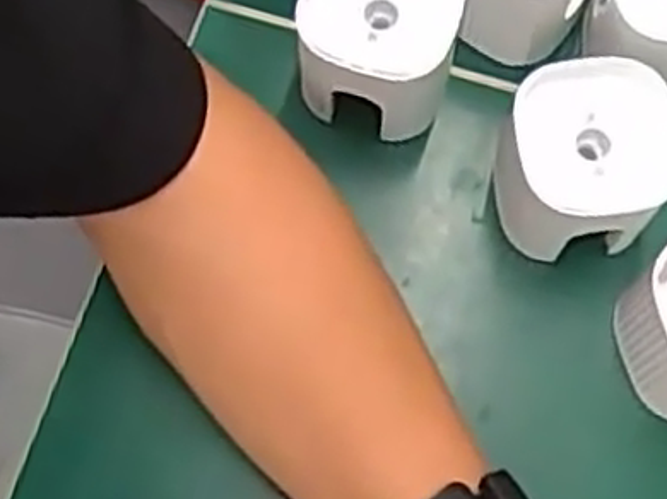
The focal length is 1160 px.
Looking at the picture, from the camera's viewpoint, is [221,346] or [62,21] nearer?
[62,21]

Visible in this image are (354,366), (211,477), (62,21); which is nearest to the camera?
(62,21)

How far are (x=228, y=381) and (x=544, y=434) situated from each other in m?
0.117

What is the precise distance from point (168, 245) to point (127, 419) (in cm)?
7.3

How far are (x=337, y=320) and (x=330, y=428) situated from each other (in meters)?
0.033

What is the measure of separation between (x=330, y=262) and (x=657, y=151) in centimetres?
11.5

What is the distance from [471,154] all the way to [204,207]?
0.428ft

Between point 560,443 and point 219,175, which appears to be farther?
point 560,443

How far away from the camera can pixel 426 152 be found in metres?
0.450

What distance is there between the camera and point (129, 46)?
1.157 ft

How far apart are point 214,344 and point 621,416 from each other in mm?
149

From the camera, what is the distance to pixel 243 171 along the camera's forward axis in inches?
14.67

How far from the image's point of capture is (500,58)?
0.460m

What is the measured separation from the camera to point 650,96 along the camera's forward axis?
386 mm

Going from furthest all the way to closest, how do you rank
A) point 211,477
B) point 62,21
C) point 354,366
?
point 211,477 → point 354,366 → point 62,21

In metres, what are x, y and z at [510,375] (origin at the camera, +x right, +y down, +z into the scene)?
(0.064, 0.045, 0.425)

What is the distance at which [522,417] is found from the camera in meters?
0.420

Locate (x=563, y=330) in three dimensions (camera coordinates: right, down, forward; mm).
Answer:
(84, 30, 429)

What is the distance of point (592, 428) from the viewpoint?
418 millimetres

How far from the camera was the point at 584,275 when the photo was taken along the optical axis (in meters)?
0.435

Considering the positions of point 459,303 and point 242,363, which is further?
point 459,303

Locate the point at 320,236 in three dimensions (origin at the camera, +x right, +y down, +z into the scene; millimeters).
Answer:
(-4, -4, 371)

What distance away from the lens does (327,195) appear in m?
0.387
